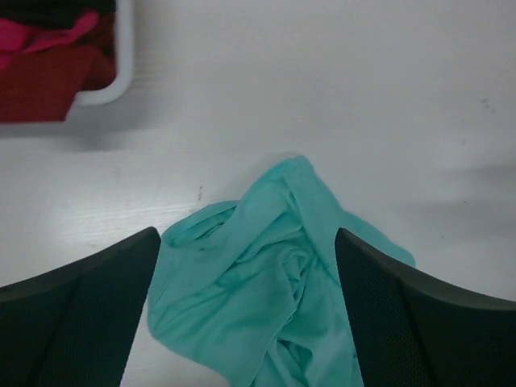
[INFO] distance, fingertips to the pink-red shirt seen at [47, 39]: 297 mm
